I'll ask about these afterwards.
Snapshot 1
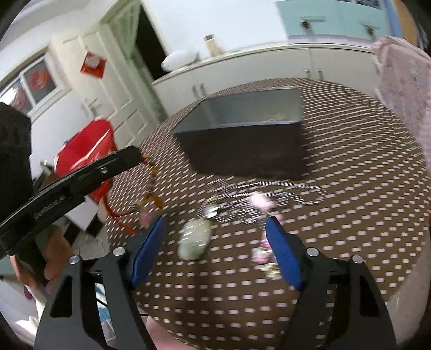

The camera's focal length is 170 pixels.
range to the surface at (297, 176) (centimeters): 15.9
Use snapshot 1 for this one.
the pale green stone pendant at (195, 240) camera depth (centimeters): 14.6
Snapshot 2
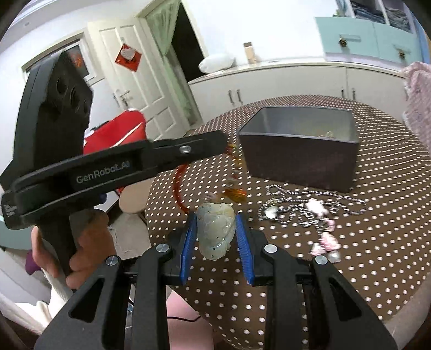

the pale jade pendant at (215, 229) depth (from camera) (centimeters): 11.6
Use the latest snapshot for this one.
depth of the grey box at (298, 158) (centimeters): 16.9
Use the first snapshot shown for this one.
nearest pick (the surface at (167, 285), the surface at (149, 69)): surface at (167, 285)
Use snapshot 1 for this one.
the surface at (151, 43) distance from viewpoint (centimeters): 158.6
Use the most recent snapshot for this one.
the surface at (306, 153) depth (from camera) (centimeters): 15.9
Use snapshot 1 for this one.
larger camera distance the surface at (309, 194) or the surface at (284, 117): surface at (284, 117)
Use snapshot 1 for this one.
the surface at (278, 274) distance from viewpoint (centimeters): 10.6
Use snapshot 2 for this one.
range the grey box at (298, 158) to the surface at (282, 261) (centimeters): 13.2
